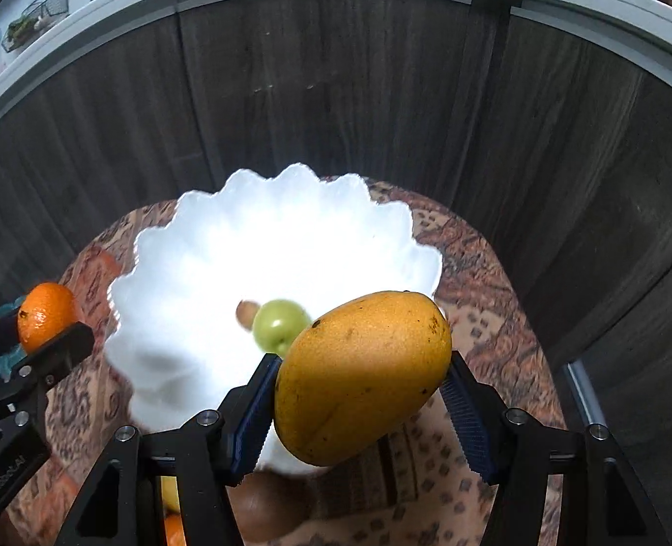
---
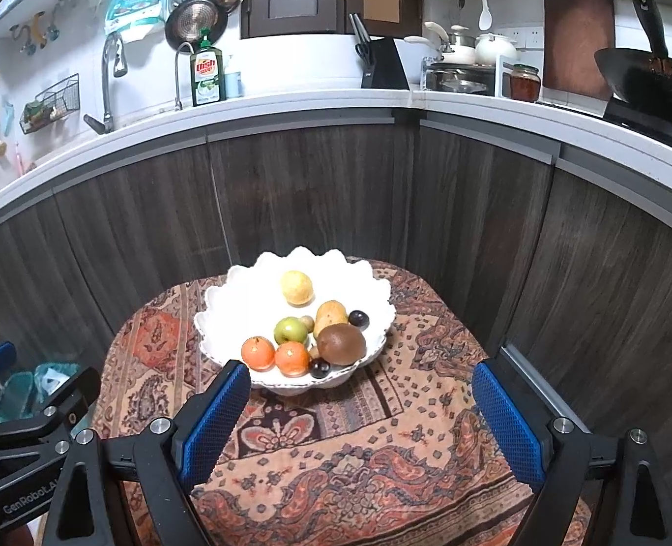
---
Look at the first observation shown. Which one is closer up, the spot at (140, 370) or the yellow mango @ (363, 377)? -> The yellow mango @ (363, 377)
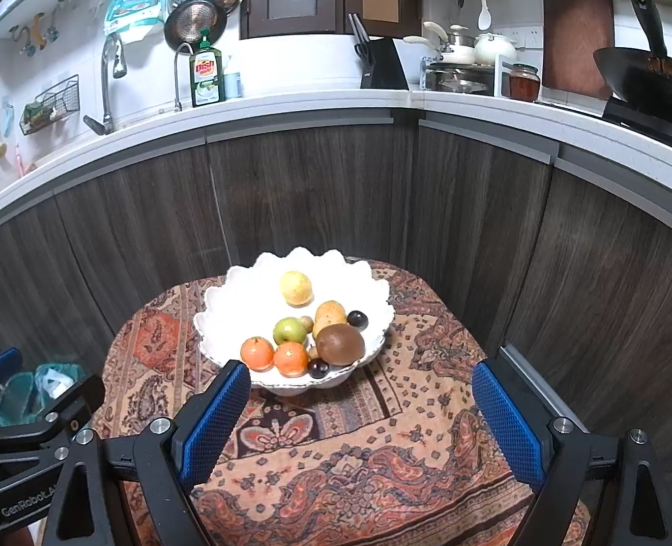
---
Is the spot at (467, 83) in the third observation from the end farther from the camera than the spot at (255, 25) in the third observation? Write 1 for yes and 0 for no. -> 0
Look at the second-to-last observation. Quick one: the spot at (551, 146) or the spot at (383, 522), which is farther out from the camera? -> The spot at (551, 146)
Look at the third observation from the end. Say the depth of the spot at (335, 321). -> 0.100 m
